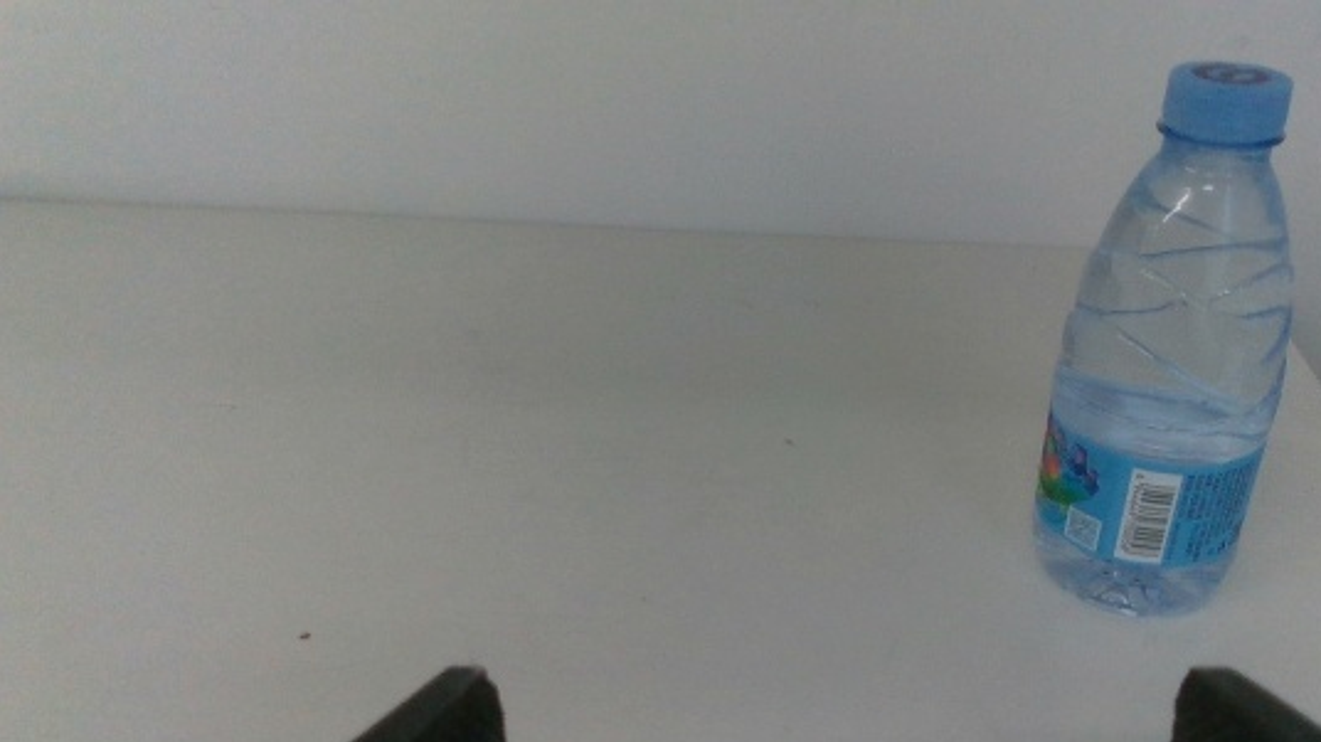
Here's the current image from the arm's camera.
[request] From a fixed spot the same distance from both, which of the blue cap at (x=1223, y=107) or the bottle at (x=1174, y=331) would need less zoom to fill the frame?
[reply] the bottle
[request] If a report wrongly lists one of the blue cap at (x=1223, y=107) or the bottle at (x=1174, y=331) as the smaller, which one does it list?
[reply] the bottle
